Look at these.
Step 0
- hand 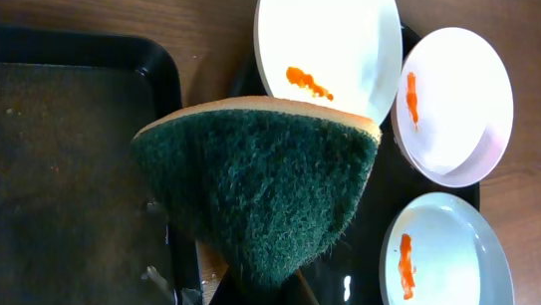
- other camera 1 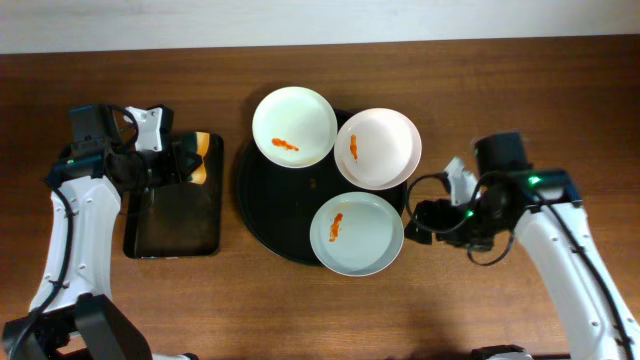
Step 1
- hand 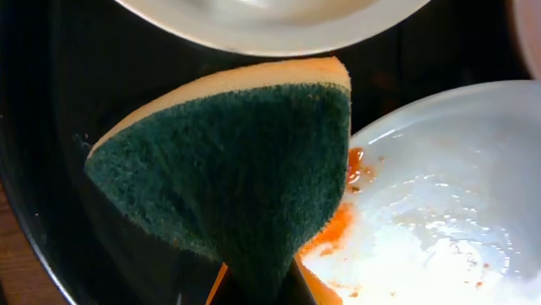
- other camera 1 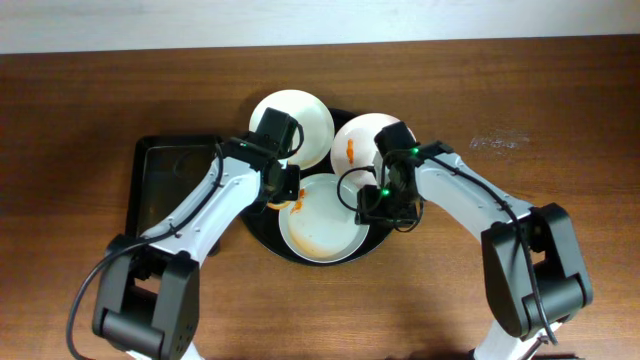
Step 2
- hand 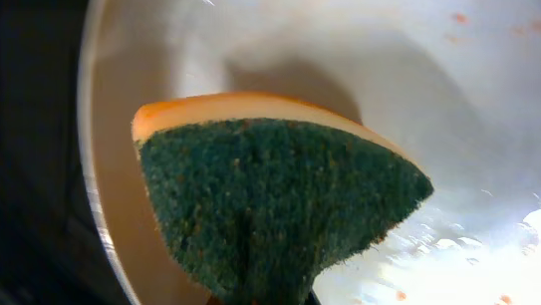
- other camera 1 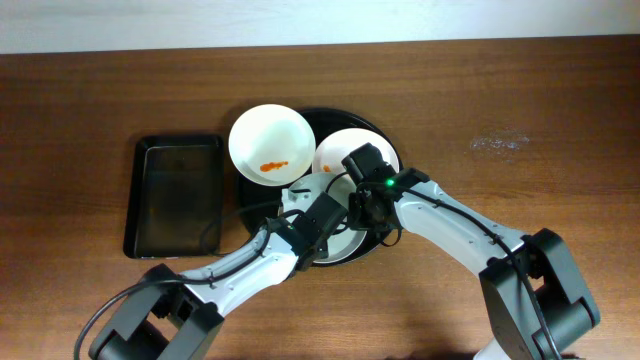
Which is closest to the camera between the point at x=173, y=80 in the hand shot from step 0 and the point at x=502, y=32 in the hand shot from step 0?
The point at x=173, y=80 in the hand shot from step 0 is closer to the camera.
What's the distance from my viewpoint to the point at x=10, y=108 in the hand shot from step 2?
I'd say 10.2 cm.
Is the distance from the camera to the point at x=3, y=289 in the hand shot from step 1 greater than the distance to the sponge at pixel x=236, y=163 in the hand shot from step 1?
yes
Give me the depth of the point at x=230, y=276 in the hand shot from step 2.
It's 6.6 cm away.
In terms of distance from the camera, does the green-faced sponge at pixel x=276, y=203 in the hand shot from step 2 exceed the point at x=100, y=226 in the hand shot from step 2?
no
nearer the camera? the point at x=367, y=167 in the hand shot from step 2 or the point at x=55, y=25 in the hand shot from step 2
It's the point at x=367, y=167 in the hand shot from step 2.
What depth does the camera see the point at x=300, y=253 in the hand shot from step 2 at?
Maybe 6.7 cm.
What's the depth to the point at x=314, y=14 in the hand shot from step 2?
Somewhere near 9.4 cm.
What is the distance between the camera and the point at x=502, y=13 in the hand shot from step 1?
About 14.4 cm from the camera.
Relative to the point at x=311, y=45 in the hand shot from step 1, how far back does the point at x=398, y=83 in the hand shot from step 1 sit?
2.1 cm.
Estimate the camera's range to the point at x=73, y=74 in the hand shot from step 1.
13.5 cm.
